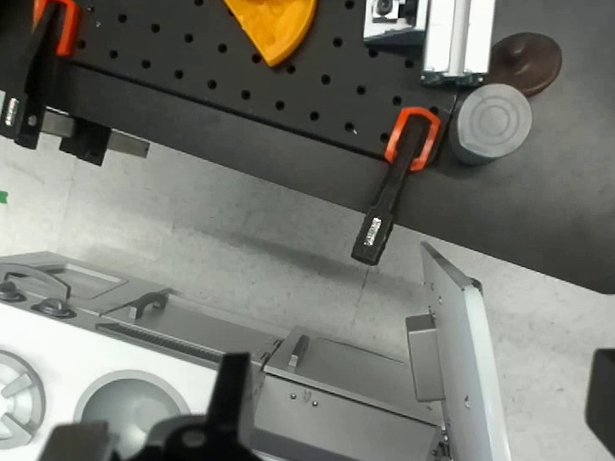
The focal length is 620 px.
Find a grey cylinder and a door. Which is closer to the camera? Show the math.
Grey cylinder: pixel (491, 123), depth ~ 37.6 cm
Door: pixel (477, 382), depth ~ 33.9 cm
Comparison: 33.9 < 37.6
Closer to the camera: door
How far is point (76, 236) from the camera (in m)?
1.259
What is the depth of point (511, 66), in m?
0.401
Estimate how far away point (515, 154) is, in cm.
43.6
